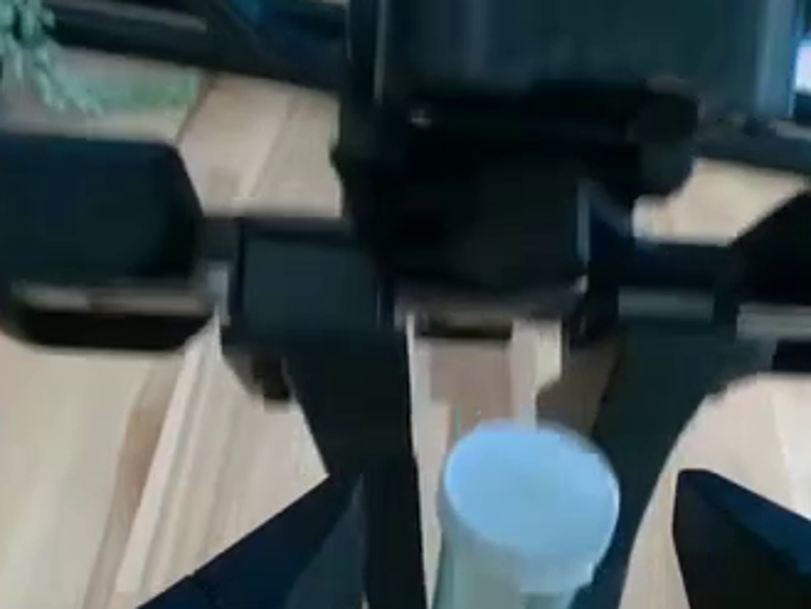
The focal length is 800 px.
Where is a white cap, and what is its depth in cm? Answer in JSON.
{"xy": [526, 474], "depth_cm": 11.7}
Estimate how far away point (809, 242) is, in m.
0.15
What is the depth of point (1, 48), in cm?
41.4
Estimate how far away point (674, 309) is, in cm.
14.7
